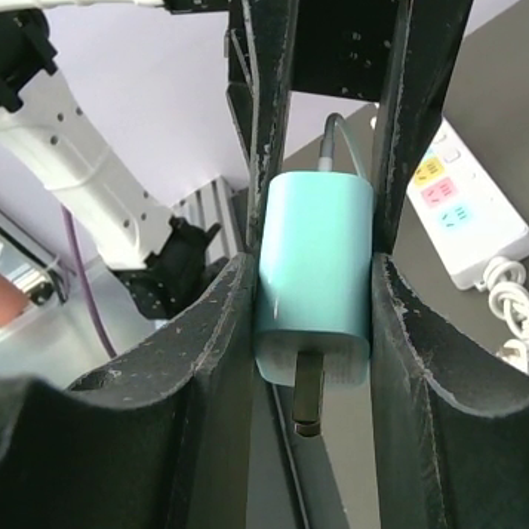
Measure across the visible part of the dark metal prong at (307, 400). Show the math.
Physical size ~ 1.8 cm
Endpoints: (305, 436), (310, 352)
Size in the image = sqrt((310 - 305)**2 + (436 - 352)**2) = 84 px
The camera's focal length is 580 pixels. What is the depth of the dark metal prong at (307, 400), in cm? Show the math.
Depth = focal length * physical size / size in the image = 580 * 1.8 / 84 = 12.4 cm
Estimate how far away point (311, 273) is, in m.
0.13
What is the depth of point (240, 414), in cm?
9.9
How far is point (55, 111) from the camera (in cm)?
46.3
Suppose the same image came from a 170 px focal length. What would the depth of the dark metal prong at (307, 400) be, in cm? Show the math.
Depth = focal length * physical size / size in the image = 170 * 1.8 / 84 = 3.6 cm
